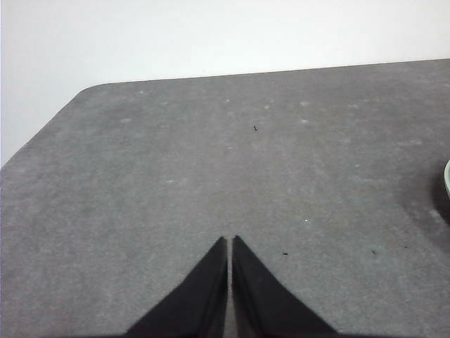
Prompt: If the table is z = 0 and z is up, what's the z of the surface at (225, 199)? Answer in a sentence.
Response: Its height is 0 mm.

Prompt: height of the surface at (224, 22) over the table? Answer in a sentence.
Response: It's 106 mm up.

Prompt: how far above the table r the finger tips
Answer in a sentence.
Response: The drop is 116 mm.

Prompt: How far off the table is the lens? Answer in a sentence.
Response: It's 208 mm up.

